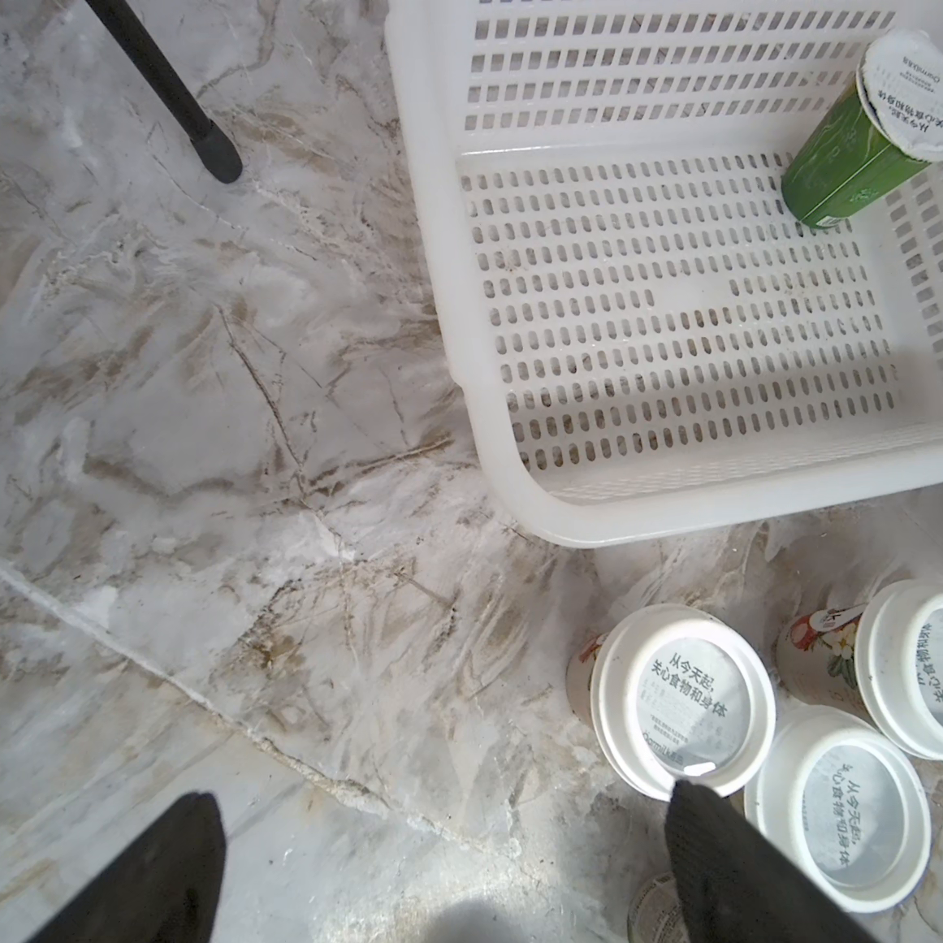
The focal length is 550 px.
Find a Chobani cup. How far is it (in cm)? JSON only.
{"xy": [902, 119], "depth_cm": 27.1}
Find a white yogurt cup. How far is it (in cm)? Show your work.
Position in the image: (669, 688)
Edge pixels: (606, 755), (755, 653)
Size in pixels = sqrt((755 - 606)**2 + (755 - 653)**2) = 181 px
Real size ~ 6.9 cm
Distance from the camera = focal length * real size / size in pixels = 550 * 6.9 / 181 = 21.0 cm
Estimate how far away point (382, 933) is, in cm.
24.7
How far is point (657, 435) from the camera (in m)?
0.30
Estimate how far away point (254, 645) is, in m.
0.26
